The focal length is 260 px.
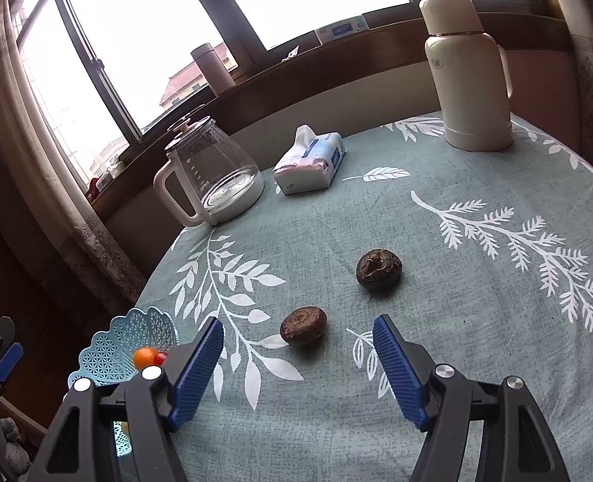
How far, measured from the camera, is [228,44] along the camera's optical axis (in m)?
0.62

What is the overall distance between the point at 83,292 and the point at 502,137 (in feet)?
5.56

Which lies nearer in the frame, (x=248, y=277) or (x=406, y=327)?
(x=406, y=327)

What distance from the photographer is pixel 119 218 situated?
35.35 inches

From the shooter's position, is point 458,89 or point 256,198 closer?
point 458,89

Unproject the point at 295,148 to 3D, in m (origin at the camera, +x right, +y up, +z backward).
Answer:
(-0.002, 0.173, -0.473)

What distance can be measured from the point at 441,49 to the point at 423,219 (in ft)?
0.83

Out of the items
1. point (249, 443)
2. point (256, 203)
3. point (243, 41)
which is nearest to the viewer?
point (249, 443)

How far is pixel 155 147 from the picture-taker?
705 mm

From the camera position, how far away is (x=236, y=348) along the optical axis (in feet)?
0.83

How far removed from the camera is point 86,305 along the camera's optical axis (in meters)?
1.08

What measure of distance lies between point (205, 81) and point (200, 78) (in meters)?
0.02

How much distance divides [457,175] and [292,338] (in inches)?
11.21

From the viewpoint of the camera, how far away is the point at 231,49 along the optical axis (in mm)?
630

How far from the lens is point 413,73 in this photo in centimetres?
50.6

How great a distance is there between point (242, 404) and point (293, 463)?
0.254 ft

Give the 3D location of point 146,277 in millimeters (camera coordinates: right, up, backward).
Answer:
(-716, -170, -1099)

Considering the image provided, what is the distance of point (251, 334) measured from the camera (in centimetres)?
26.0

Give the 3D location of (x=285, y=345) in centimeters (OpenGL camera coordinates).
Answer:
(-1.1, -9.9, -23.4)

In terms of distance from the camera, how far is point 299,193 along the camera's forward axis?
44.7 cm

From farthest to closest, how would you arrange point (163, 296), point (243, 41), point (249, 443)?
point (243, 41), point (163, 296), point (249, 443)

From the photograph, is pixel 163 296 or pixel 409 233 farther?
pixel 163 296

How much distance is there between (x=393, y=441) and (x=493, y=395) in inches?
4.19
